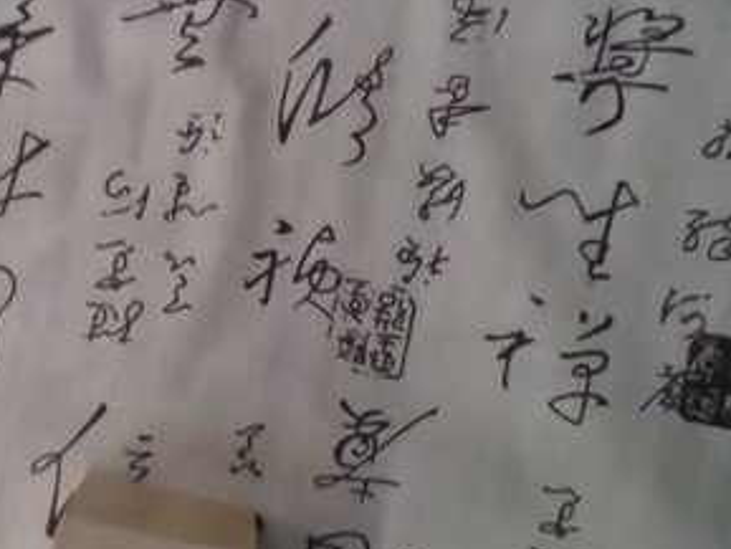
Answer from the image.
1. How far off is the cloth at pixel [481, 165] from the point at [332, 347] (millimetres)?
79mm.
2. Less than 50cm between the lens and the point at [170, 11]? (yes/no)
Yes.
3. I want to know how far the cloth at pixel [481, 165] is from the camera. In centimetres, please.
39.0cm.
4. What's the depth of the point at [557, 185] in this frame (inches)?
15.5in.
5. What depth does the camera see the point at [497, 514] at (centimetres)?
39.5cm.
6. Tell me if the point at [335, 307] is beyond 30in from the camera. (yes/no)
No.
